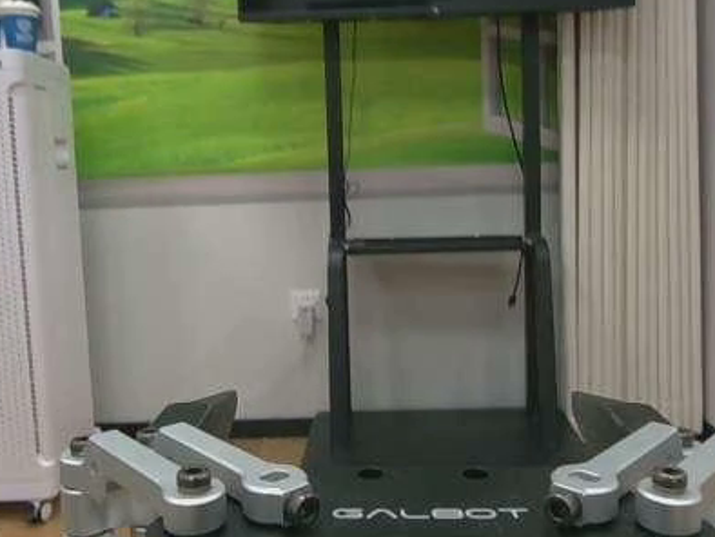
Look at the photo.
**Checking: how far is point [518, 211] from my camera right now?**
About 1.99m from the camera.

**Work out which of point [167, 222] and point [454, 247] is closer to the camera.**
That's point [454, 247].

**How far would I have to move to get from point [276, 11] to point [363, 17] in a straight line?**
About 0.21m apart.

**Along the viewing direction, how far away is point [363, 17]?**
It's 1.69m away.

**What's the distance to point [276, 11] from the camera position?**
It's about 1.66m away.

**Find the depth of point [376, 227].**
Depth: 2.00m.

**Tell me the distance from the camera to point [699, 396].**
Point [699, 396] sits about 1.91m away.

